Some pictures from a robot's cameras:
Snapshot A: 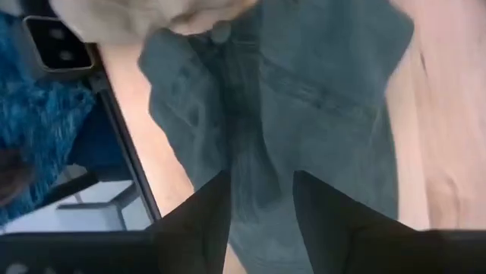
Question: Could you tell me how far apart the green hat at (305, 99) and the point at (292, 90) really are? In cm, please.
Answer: Straight line: 1.0 cm.

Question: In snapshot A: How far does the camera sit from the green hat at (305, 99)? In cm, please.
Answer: About 15.6 cm.

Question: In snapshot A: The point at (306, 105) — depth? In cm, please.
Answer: It's 15.7 cm away.

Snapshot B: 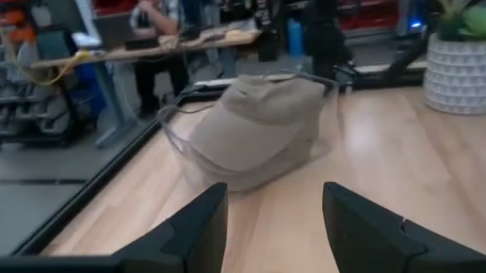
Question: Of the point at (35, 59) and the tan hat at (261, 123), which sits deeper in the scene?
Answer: Farther: the point at (35, 59)

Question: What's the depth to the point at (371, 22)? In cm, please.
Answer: Maybe 410.4 cm.

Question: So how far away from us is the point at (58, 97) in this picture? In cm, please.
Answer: 292.8 cm.

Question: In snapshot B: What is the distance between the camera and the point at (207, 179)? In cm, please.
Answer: The camera is 44.3 cm from the point at (207, 179).

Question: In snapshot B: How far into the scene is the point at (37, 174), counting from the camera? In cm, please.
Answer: The depth is 264.0 cm.

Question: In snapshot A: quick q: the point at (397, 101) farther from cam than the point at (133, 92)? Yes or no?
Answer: no

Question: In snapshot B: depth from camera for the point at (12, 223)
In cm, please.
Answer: About 207.5 cm.

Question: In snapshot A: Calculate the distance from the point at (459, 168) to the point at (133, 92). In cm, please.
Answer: 25.3 cm

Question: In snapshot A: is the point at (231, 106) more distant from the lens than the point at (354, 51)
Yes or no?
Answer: yes

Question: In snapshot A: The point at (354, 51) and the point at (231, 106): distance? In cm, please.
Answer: They're about 8.3 cm apart.

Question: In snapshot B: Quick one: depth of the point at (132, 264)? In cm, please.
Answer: It's 3.7 cm away.

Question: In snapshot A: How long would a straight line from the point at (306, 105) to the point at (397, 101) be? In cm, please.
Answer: approx 5.3 cm

